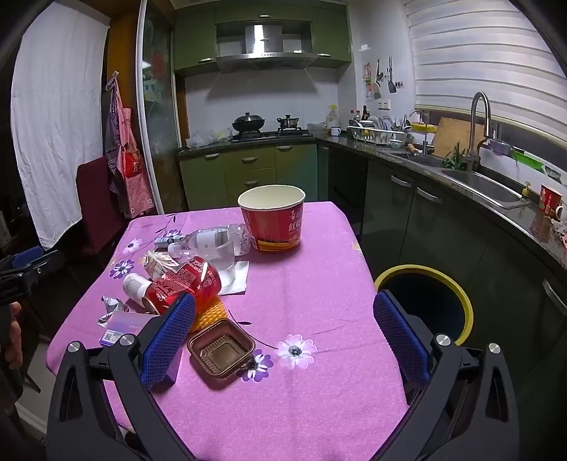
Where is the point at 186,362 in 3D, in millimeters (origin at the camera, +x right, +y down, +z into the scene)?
(-126, 170, 234)

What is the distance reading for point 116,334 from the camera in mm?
178

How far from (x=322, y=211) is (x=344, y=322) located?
33.4cm

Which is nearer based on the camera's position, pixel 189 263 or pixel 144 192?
pixel 189 263

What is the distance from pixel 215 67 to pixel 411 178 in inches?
80.66

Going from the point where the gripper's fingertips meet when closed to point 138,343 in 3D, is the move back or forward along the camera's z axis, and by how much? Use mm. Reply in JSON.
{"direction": "back", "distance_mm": 67}

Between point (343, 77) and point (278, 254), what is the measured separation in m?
2.337

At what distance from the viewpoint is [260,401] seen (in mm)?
191

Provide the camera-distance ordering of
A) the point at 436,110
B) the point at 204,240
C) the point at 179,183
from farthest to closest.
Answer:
1. the point at 179,183
2. the point at 436,110
3. the point at 204,240

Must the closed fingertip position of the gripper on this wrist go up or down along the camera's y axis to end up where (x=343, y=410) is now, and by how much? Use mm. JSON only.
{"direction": "down", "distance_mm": 154}

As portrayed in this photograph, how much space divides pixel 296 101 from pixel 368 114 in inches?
32.49

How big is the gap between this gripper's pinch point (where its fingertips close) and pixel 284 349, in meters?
0.167

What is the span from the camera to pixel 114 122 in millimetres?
957

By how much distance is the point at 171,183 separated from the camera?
5.301 feet

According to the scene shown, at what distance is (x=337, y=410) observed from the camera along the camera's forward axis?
17.3cm

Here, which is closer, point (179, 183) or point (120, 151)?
point (120, 151)

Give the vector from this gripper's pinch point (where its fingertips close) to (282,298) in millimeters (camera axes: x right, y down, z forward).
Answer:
(0, 65, 206)

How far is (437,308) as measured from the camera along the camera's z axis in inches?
15.54

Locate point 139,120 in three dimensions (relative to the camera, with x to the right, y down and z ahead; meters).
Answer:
(-0.897, -0.717, 1.024)

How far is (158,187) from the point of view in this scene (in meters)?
1.342

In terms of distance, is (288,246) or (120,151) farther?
(120,151)

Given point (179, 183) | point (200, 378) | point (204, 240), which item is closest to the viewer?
point (200, 378)

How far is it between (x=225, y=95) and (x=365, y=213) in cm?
187.3

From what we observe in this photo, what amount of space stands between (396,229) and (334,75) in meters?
2.072

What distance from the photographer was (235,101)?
6.538 feet

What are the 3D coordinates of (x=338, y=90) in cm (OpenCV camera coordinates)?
(64.8, -163.9, 205.9)

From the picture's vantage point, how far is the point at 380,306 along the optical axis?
3.79 inches
